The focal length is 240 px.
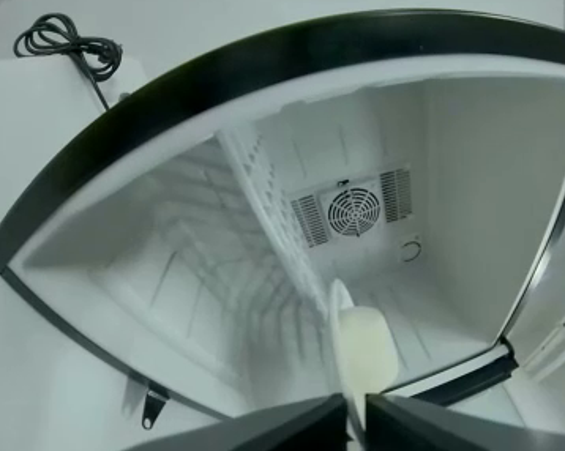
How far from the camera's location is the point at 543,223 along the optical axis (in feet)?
0.43

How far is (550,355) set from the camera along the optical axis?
1.08 metres

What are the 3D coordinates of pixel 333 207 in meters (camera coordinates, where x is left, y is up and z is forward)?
(-0.072, 0.027, 0.344)

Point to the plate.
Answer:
(363, 354)

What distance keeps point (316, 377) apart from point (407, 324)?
176 millimetres

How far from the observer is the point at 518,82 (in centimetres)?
12.3

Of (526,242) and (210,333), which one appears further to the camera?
(210,333)

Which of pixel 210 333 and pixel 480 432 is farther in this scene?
pixel 210 333

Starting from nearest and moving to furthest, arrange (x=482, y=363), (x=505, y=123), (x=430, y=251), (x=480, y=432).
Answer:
(x=480, y=432) → (x=505, y=123) → (x=482, y=363) → (x=430, y=251)

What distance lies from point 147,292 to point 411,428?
0.892ft

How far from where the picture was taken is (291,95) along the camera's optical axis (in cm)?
10.0

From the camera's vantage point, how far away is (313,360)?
349 mm

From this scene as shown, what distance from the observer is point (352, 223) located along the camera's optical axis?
0.35m

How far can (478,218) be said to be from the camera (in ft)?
0.74

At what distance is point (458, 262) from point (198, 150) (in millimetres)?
392

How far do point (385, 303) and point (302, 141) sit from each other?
0.30 m

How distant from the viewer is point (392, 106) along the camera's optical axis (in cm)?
27.4

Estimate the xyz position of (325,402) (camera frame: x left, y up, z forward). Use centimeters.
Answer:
(-1.4, -7.5, 8.3)
